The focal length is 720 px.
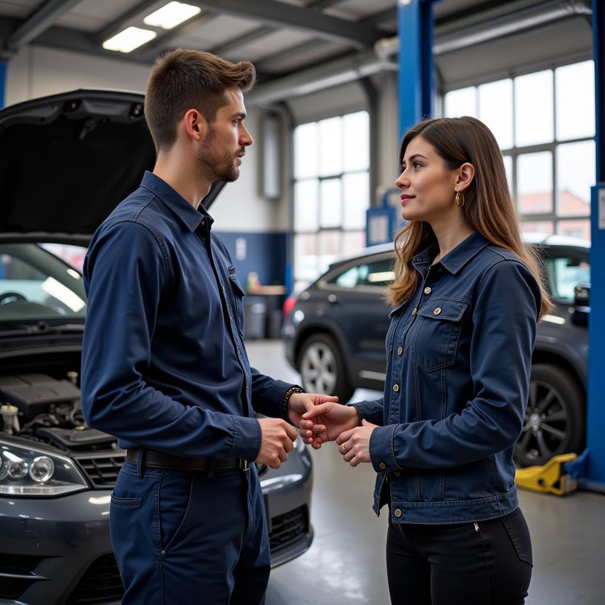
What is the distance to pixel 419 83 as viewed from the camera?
5.63 metres

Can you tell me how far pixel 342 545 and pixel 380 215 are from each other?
518cm

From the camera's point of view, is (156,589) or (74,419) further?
(74,419)

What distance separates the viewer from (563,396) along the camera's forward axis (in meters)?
4.70

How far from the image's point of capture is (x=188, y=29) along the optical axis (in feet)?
38.4

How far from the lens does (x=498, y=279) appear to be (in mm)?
1516

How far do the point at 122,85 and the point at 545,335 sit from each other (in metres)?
11.0

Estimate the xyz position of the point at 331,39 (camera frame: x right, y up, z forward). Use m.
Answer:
(0.46, 4.10, 11.22)

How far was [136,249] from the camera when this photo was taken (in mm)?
1418

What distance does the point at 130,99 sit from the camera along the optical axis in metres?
2.72

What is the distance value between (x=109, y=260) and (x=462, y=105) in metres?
11.4

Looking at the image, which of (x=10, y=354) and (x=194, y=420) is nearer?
(x=194, y=420)

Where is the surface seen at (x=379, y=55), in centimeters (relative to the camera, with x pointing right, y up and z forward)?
(120, 384, 1120)

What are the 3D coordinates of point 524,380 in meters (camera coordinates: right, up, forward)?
(0.47, -0.16, 1.51)

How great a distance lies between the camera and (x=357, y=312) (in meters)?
6.35

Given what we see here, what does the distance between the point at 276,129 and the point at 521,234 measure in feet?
47.6

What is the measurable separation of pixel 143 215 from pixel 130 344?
281mm

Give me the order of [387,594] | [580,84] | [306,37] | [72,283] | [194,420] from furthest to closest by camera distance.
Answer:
1. [306,37]
2. [580,84]
3. [72,283]
4. [387,594]
5. [194,420]

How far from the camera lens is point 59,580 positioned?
2363mm

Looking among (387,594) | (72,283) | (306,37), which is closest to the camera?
(387,594)

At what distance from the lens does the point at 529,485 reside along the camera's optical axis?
4.55 m

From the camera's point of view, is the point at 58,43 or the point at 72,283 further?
the point at 58,43

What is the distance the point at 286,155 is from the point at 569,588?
13408mm
